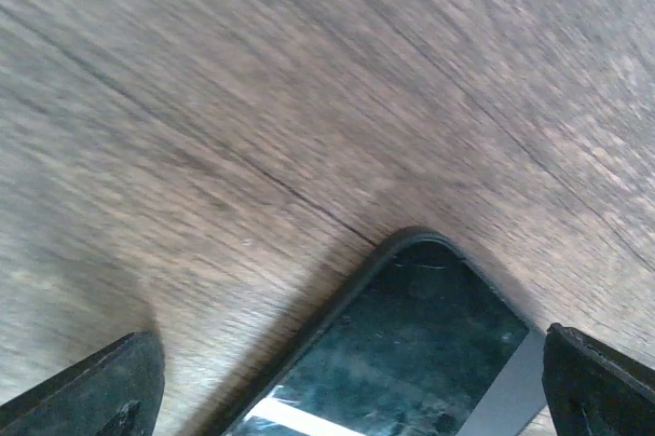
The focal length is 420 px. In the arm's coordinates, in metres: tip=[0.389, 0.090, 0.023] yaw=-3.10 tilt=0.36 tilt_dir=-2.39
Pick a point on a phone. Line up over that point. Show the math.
Phone: at (415, 362)
Where the gripper would land: (343, 339)
Offset right in the image ≈ 0.019 m
Offset up in the image ≈ -0.010 m
Image right, in the arm's axes = (cos(yaw), sin(yaw)) = (cos(-3.10), sin(-3.10)) = (-0.999, -0.042)
Image up, in the arm's axes = (-sin(yaw), cos(yaw)) = (0.042, -0.999)
Move = offset right · image right + offset up · image up = 0.019 · (-0.999, -0.042) + (-0.010) · (0.042, -0.999) = (-0.019, 0.009) m
New position = tip + move = (0.389, 0.090) + (-0.019, 0.009) = (0.370, 0.099) m
Length of the move = √((-0.019)² + 0.009²) = 0.021 m
Lined up to begin with (within 0.02 m)? 0.021 ≥ 0.02, so no
